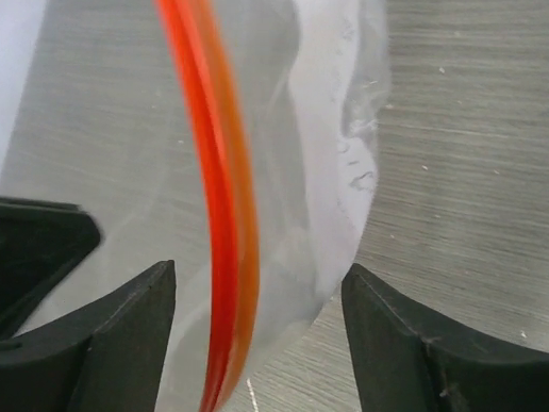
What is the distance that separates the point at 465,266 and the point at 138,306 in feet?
0.759

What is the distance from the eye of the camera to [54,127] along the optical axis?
0.500 m

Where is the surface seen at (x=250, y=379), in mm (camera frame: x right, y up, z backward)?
(-19, -140, -330)

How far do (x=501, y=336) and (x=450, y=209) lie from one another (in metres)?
0.086

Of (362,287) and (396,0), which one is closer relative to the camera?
(362,287)

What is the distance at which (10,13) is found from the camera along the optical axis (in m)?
0.555

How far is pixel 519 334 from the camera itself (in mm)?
253

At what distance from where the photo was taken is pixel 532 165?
266 millimetres

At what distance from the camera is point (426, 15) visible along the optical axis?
313mm

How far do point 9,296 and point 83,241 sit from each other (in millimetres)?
30

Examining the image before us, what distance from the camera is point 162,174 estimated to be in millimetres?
407

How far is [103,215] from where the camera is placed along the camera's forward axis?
437 millimetres

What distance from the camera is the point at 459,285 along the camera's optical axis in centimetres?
27.3

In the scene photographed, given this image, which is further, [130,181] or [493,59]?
[130,181]

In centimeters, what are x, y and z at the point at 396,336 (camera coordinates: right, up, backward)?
(2.7, -2.9, -9.1)

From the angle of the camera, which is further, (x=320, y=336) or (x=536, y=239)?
(x=320, y=336)

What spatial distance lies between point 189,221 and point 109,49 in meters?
0.240
